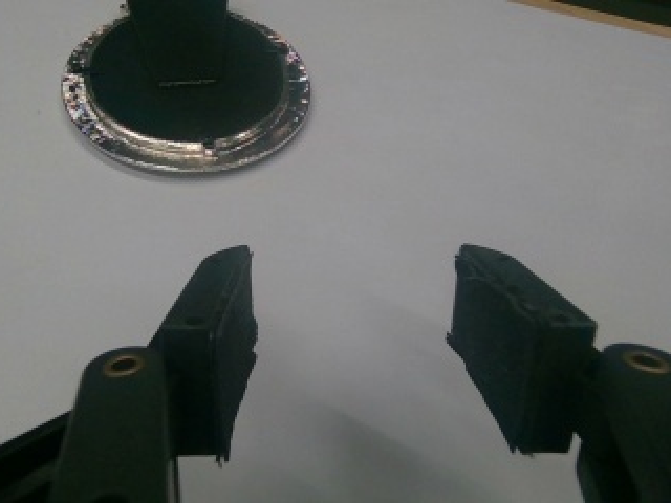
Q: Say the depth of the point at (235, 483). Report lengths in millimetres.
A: approximately 116 mm
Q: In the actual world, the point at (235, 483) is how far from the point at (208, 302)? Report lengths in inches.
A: approximately 2.6 in
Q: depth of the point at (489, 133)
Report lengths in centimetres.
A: approximately 24.8 cm
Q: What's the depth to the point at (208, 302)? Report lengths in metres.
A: approximately 0.076 m
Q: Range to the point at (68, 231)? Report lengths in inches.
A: approximately 6.5 in
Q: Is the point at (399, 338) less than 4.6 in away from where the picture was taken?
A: no
